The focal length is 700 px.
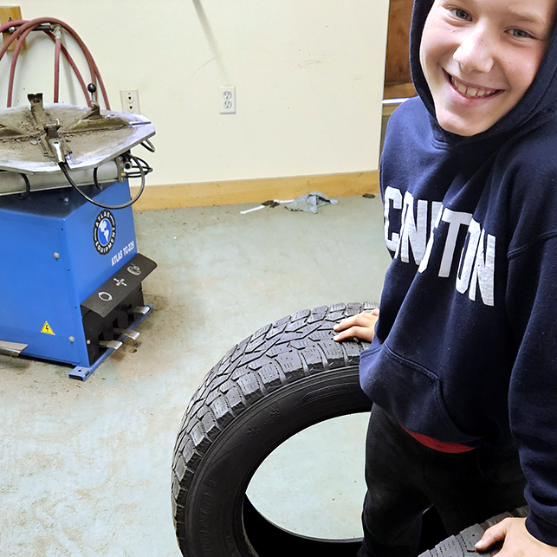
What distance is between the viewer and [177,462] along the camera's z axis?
1.23 metres

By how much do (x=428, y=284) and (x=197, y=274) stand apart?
6.21 feet

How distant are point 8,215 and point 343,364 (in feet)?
4.01

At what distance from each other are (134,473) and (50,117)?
44.4 inches

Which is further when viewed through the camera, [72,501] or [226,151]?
[226,151]

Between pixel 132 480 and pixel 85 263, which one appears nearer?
pixel 132 480

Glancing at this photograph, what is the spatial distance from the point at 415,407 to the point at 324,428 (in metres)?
1.05

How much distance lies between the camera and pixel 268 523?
1404 millimetres

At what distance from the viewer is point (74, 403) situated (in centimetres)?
204

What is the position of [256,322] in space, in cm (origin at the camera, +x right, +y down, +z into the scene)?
(-7, 15, 239)

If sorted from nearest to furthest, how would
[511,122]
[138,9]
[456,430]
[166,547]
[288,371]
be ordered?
[511,122] < [456,430] < [288,371] < [166,547] < [138,9]

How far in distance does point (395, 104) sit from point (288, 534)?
3.62 metres

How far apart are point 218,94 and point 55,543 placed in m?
2.04

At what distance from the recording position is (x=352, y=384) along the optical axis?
1.21m

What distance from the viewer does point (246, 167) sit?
128 inches

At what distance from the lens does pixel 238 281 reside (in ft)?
8.67

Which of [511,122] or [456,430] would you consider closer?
[511,122]

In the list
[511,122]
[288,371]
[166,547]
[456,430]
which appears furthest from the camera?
[166,547]

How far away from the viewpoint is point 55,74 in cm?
274

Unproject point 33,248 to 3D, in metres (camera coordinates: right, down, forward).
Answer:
(-0.70, -0.09, 2.03)

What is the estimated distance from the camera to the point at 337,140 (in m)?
3.25

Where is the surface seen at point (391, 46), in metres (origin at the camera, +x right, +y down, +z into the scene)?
(0.74, -1.51, 4.57)

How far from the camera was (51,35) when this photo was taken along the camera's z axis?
280 centimetres
